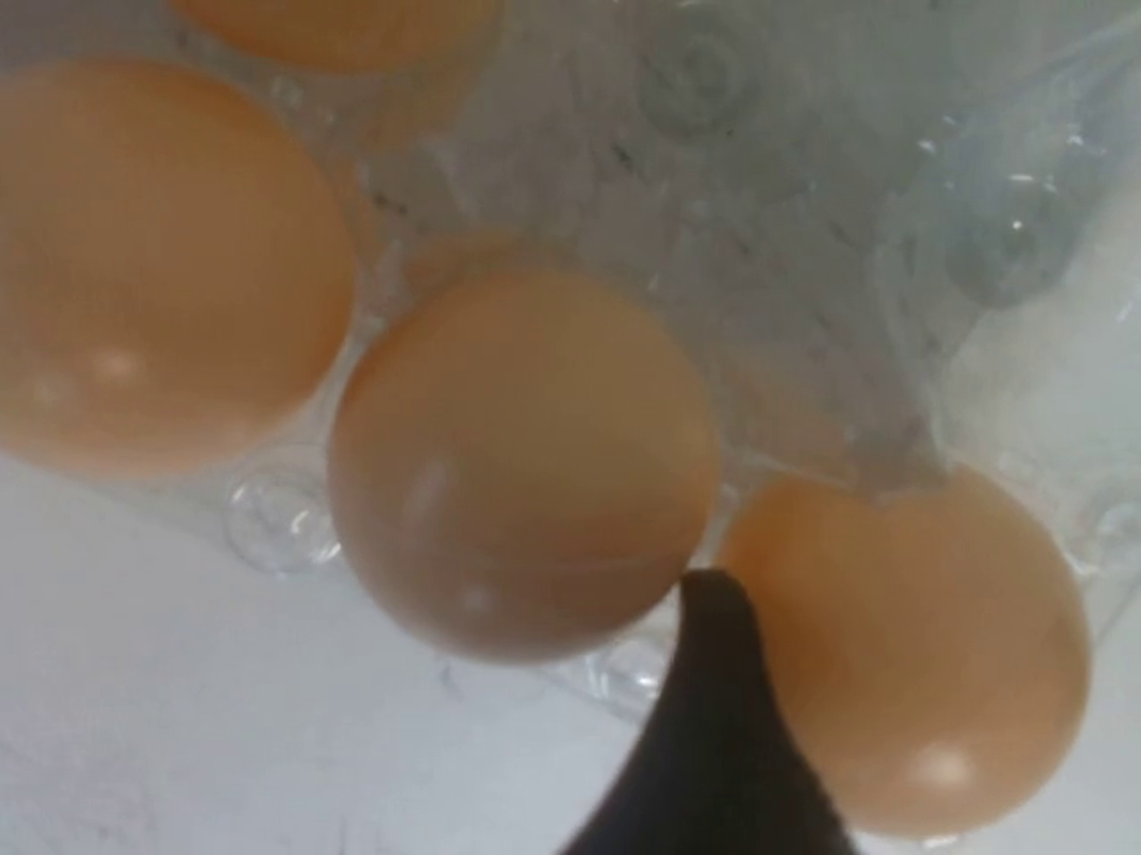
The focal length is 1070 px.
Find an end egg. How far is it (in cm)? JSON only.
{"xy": [917, 651], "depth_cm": 11.8}
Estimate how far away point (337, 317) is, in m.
0.123
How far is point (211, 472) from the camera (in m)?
0.163
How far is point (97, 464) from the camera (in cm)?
11.6
